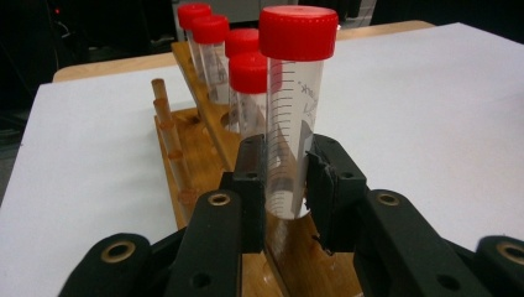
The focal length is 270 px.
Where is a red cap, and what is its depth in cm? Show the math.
Position in the image: (297, 27)
Endpoints: (260, 33), (335, 33)
Apparent span = 335 - 260 = 75 px
Real span ≈ 1.9 cm
Depth = focal length · real span / apparent span = 270 · 1.9 / 75 = 6.8 cm
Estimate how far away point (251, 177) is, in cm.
7.6
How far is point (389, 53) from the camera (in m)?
0.457
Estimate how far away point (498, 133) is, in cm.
30.1
